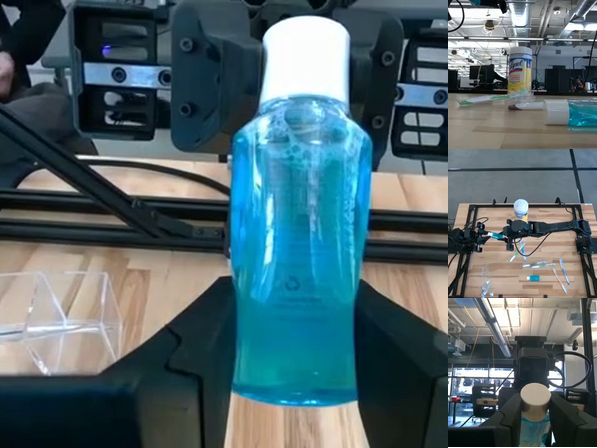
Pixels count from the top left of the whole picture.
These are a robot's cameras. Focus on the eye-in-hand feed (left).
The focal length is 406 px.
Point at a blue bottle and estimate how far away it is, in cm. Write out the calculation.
Pixel: (296, 249)
Endpoints: (230, 211), (369, 211)
Span in the image = 369 - 230 = 139 px
Actual span: about 3.4 cm
Depth = focal length * actual span / span in the image = 406 * 3.4 / 139 = 9.9 cm
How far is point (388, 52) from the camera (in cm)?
15.8
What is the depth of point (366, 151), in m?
0.099
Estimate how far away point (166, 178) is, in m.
0.578
